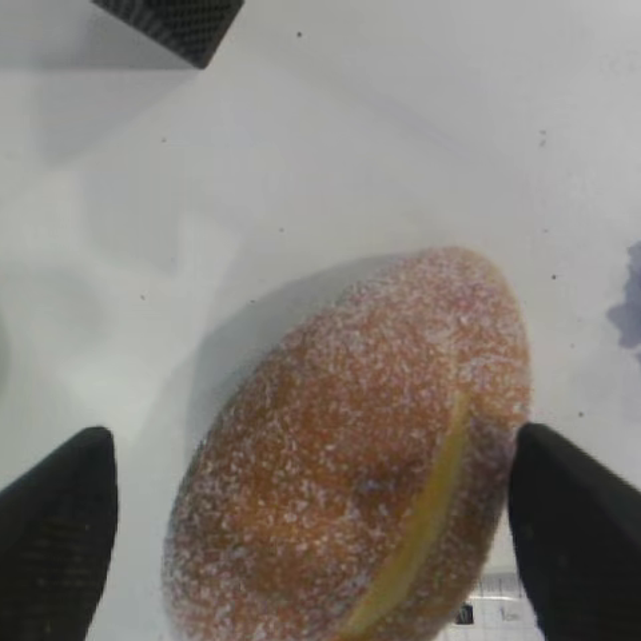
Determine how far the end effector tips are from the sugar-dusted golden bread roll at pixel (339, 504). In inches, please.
0.3
